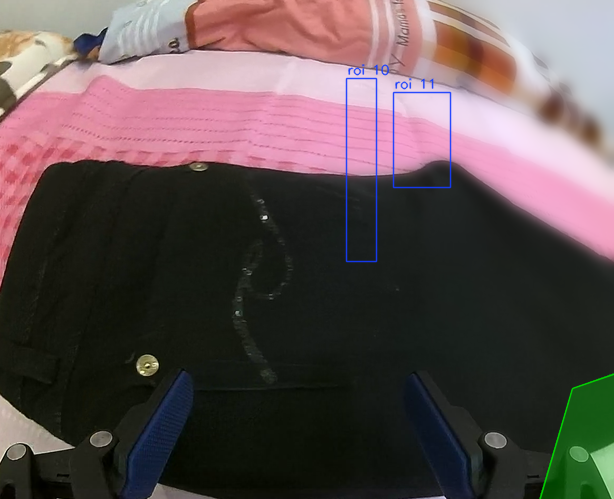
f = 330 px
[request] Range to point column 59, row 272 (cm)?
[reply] 12 cm
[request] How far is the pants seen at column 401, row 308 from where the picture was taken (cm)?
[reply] 17 cm
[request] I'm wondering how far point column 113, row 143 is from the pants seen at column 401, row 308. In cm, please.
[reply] 28 cm
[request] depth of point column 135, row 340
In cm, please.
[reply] 12 cm
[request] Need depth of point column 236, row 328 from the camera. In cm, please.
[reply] 14 cm
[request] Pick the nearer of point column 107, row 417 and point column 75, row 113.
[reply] point column 107, row 417
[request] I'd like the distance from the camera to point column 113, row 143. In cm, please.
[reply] 26 cm
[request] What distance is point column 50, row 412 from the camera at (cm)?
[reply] 9 cm
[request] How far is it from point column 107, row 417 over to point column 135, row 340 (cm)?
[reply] 4 cm
